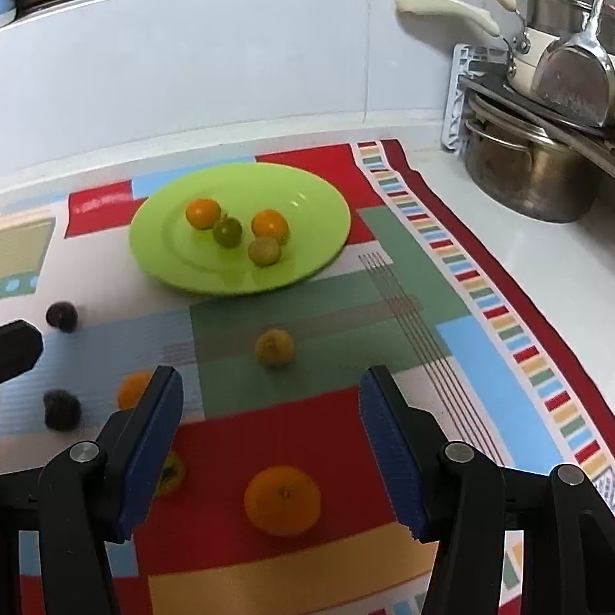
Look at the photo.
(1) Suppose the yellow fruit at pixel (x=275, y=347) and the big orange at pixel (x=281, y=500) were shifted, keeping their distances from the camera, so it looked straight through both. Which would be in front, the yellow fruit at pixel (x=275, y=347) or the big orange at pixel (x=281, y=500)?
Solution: The big orange.
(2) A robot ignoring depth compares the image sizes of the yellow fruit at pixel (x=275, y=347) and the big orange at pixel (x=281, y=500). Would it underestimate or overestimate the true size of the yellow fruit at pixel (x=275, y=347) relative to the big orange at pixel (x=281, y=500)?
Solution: Underestimate.
